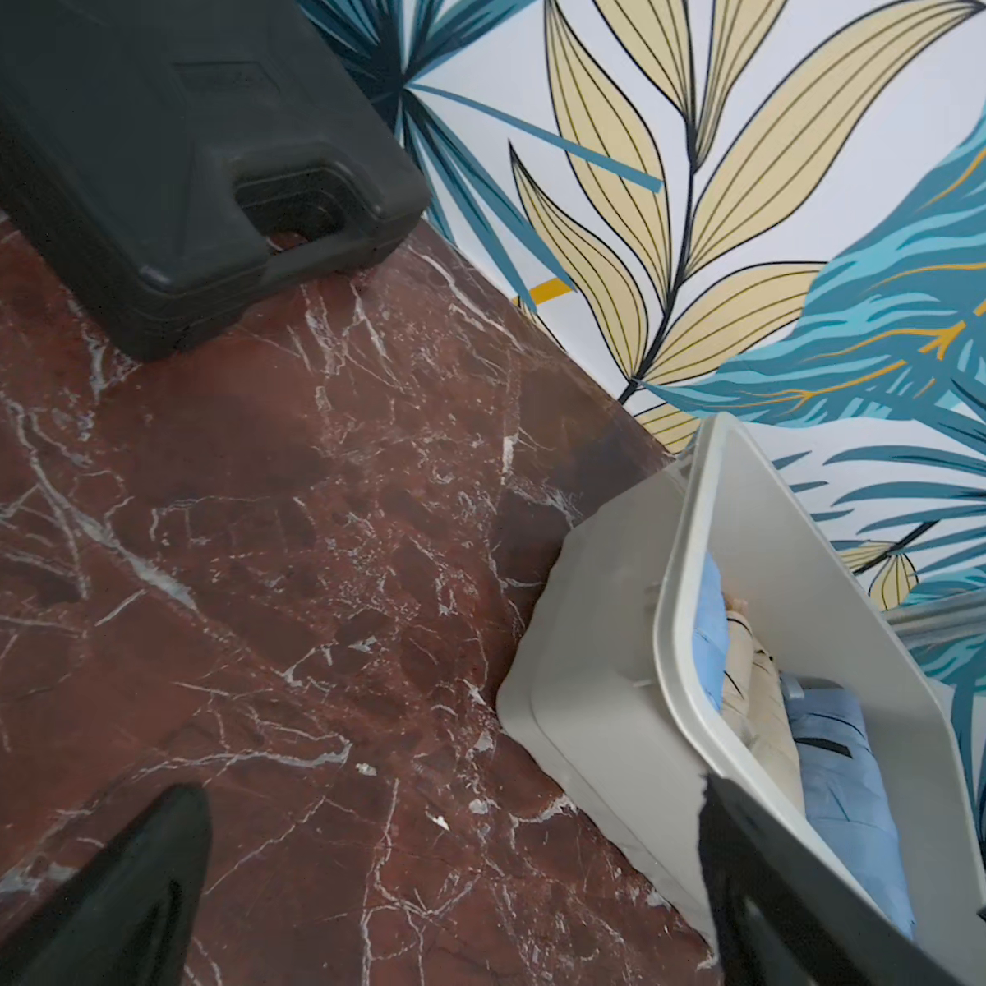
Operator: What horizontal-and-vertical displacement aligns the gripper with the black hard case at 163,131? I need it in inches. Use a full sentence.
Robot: Move 5.3 inches to the left and 4.4 inches up to align with the black hard case at 163,131.
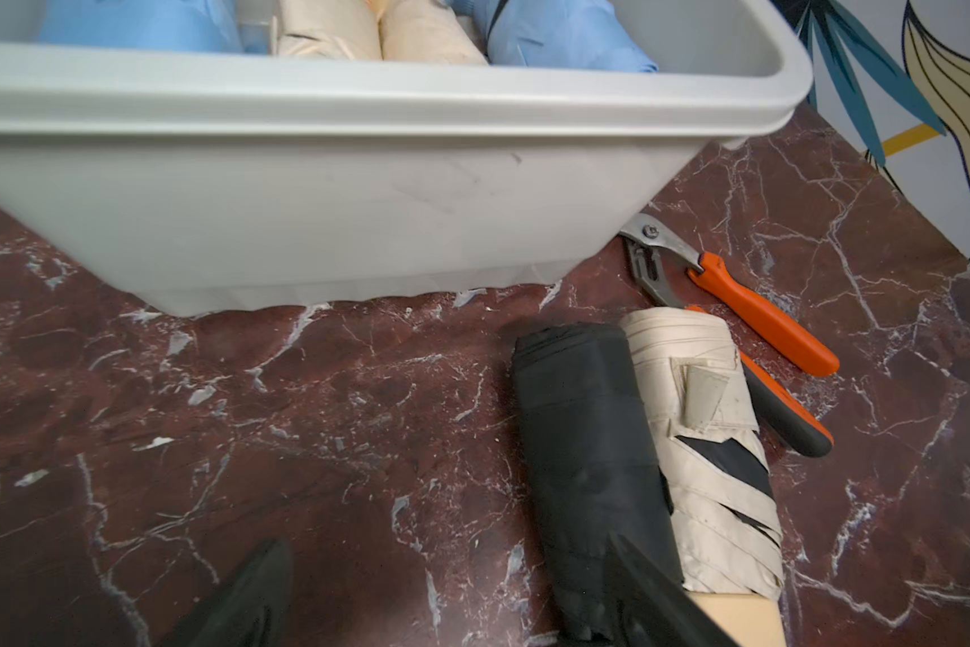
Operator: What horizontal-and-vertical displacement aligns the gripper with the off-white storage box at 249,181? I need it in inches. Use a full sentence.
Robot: Move 2.3 inches to the left and 3.0 inches up to align with the off-white storage box at 249,181.
